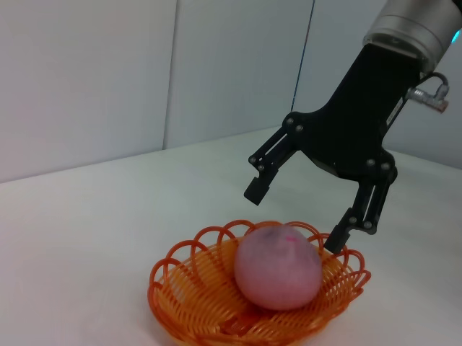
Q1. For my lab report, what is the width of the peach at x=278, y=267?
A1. 6.4cm

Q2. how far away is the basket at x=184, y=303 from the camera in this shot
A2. 29.5cm

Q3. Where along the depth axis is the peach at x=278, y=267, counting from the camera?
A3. 30.1cm

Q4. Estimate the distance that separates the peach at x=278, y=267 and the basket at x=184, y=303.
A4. 6.8cm

